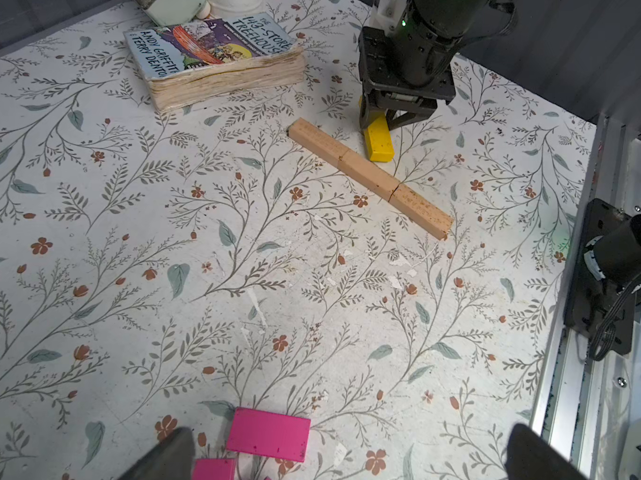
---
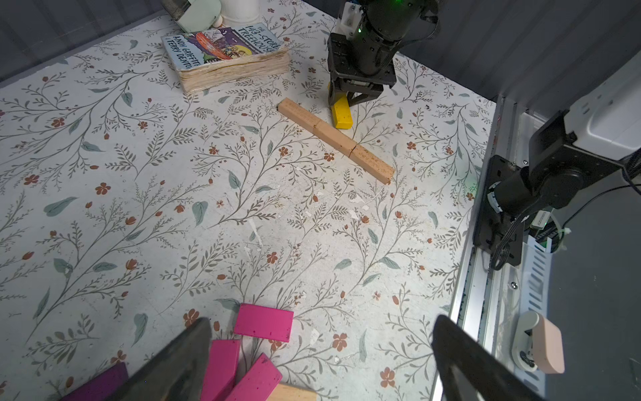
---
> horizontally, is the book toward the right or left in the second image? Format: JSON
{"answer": "left"}
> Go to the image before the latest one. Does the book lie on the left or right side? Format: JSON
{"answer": "left"}
